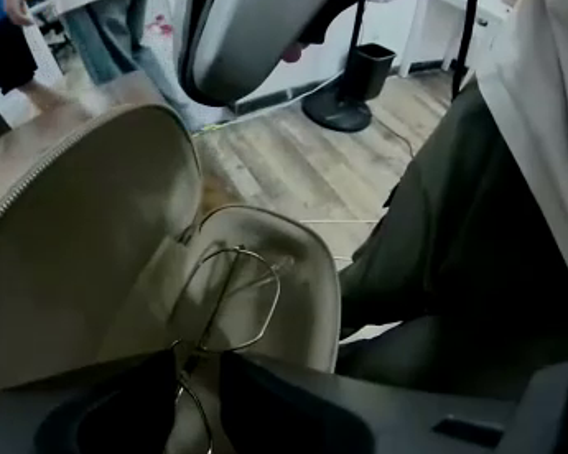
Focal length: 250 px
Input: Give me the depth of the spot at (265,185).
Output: 1.197 m or so.
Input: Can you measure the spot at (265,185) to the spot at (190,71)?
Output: Just about 1.131 m.
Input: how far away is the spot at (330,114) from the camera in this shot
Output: 1.449 m, roughly.
